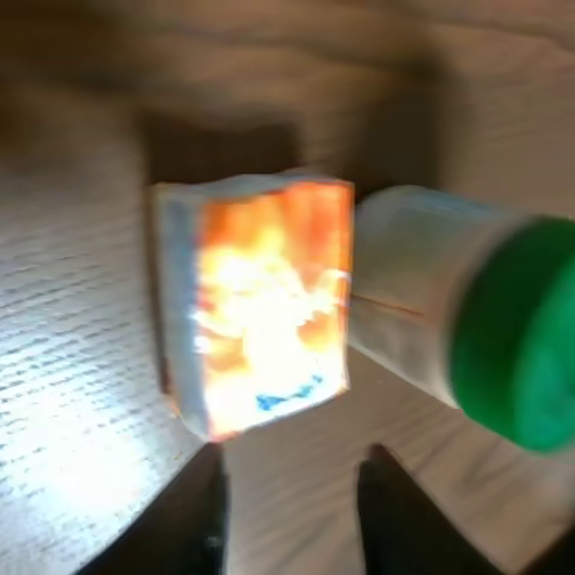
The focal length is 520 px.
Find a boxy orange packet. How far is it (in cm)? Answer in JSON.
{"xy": [254, 230], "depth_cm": 13.5}
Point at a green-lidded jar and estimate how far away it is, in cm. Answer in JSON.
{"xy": [505, 296], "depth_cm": 13.6}
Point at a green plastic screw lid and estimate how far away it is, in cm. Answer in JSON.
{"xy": [559, 302], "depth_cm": 13.0}
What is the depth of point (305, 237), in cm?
14.4
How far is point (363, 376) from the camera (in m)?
0.224
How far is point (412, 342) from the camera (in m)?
0.157
